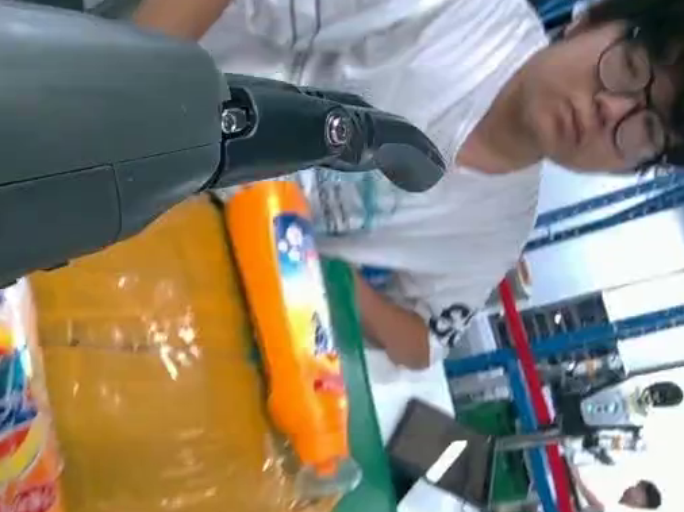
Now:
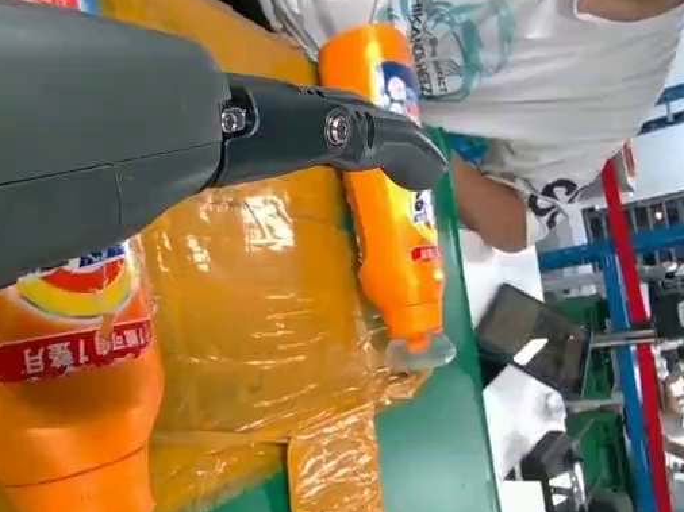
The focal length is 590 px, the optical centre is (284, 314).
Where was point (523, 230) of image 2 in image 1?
[427, 350]
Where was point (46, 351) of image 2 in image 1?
out of view
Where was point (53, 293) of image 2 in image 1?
out of view
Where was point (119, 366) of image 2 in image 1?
out of view
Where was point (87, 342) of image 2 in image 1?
out of view
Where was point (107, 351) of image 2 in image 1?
out of view
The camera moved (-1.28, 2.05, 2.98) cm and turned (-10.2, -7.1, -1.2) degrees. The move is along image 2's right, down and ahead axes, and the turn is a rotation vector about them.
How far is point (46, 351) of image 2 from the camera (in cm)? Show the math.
Match in image 1: out of view, so can't triangulate
Depth by eye ≈ 19.1 cm
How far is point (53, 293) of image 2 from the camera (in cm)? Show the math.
Match in image 1: out of view, so can't triangulate
Depth by eye ≈ 19.1 cm
